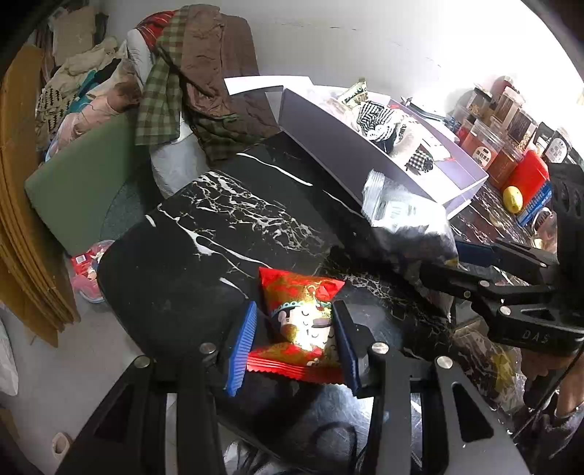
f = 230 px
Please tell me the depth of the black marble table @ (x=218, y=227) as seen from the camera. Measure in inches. 6.4 in
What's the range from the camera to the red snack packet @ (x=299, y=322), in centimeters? 9.9 cm
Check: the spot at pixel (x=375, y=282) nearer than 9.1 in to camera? Yes
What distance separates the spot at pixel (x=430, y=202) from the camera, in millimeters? 122 mm
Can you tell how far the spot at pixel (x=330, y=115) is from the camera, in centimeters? 18.6 cm
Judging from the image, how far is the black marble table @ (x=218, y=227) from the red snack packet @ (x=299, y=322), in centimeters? 10.0 cm
